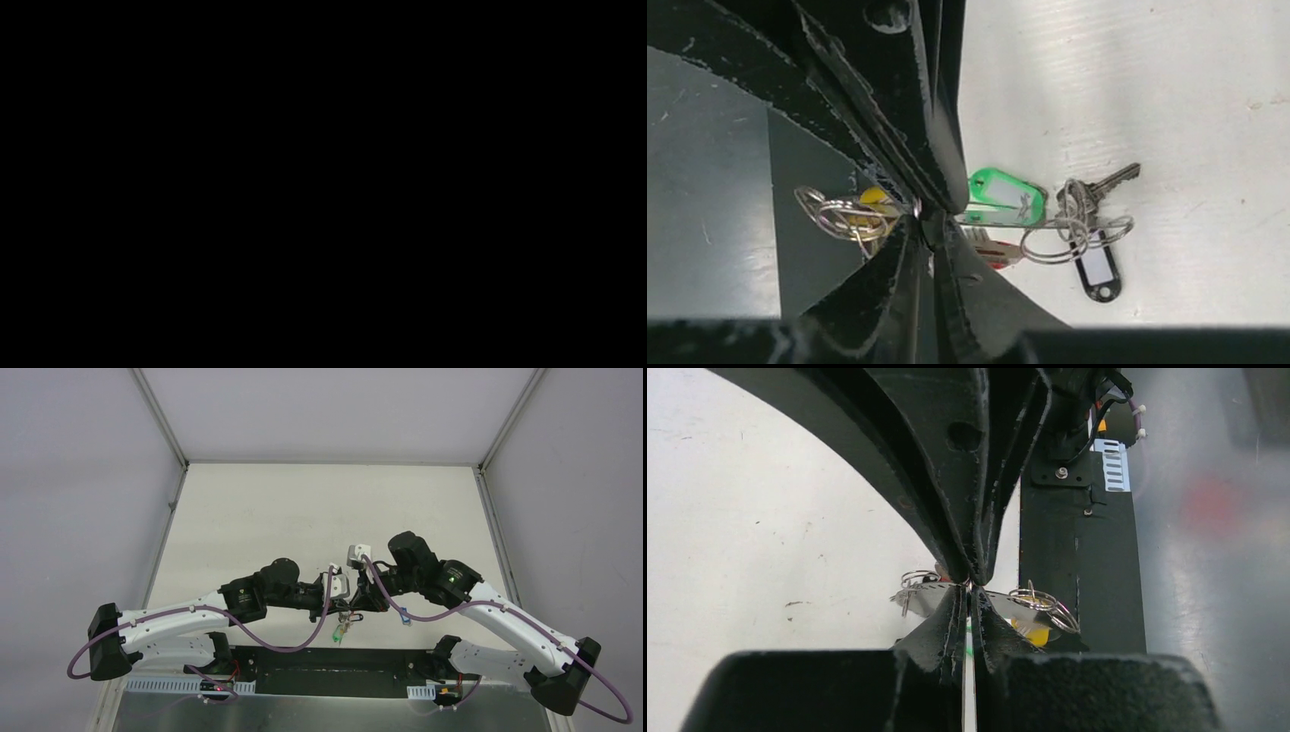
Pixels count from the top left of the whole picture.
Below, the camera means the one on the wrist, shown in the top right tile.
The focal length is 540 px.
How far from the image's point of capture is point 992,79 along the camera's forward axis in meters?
0.355

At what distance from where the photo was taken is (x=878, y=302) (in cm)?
8.5

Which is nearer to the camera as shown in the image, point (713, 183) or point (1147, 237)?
point (1147, 237)

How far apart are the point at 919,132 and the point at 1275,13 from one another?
28.7 cm

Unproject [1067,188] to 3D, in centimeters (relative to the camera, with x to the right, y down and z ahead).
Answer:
(6.0, 0.3, 33.9)

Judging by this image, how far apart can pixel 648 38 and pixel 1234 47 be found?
1.054ft

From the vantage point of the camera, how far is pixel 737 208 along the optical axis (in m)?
0.392

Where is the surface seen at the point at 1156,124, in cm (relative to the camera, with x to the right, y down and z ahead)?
(11.2, -3.5, 33.0)

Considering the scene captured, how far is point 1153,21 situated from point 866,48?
0.921 ft

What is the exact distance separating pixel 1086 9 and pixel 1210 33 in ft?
0.240

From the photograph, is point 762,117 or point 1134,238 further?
point 762,117

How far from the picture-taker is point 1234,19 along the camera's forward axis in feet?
1.064

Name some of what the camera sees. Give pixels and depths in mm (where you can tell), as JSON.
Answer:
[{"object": "green tag", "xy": [1001, 197], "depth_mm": 345}, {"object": "red tag", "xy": [998, 252]}, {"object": "silver key", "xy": [1110, 181], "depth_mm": 334}, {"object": "black tag", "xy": [1098, 275], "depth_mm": 331}]

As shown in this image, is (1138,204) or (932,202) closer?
(932,202)

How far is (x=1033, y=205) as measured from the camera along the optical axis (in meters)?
0.341

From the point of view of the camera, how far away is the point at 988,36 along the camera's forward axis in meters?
0.357

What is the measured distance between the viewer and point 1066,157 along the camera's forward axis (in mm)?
341

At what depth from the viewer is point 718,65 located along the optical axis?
9.5 centimetres
